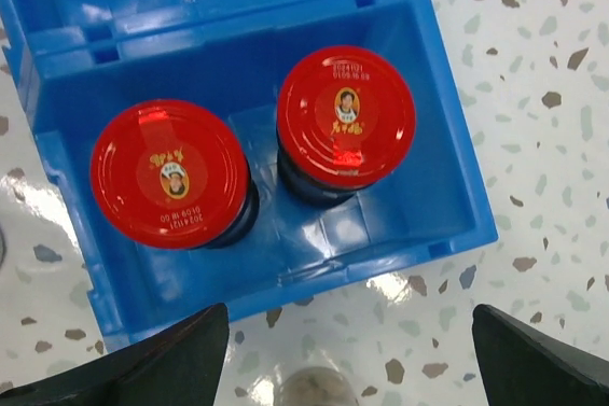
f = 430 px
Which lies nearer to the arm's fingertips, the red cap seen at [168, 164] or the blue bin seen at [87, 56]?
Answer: red cap
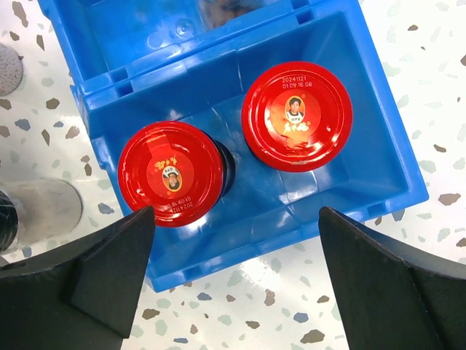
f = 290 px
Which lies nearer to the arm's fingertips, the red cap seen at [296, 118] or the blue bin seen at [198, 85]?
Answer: red cap
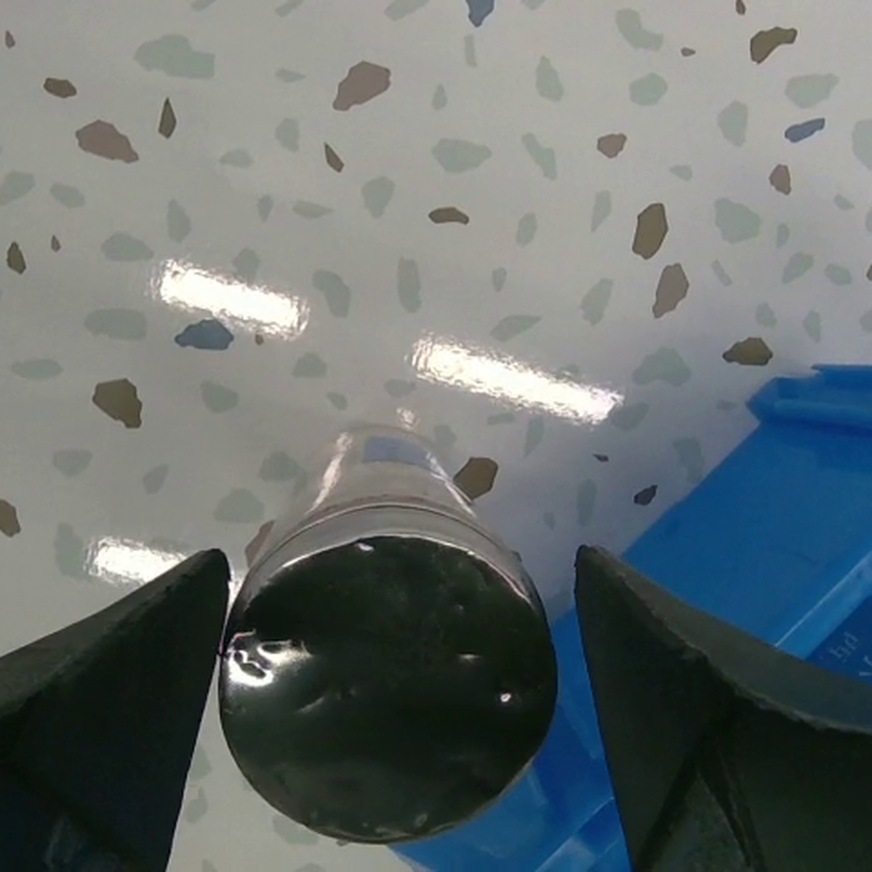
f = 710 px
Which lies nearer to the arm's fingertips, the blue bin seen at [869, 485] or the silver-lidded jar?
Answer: silver-lidded jar
